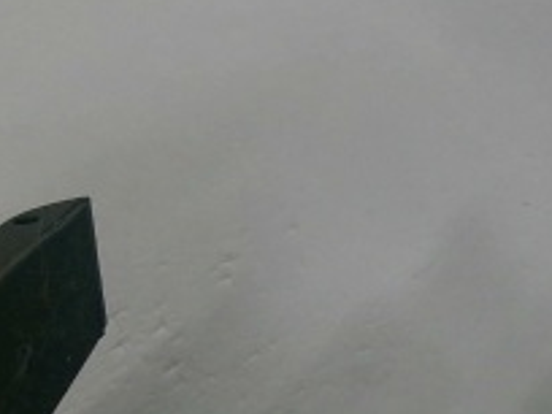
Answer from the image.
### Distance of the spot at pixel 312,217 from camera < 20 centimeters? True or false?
True

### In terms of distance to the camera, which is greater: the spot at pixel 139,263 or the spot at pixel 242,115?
spot at pixel 242,115

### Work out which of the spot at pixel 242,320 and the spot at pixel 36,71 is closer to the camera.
spot at pixel 242,320

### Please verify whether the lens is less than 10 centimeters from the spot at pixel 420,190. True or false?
False

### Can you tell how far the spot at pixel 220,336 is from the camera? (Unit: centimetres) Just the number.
12.4

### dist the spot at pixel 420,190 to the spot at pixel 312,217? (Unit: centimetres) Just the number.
2.7

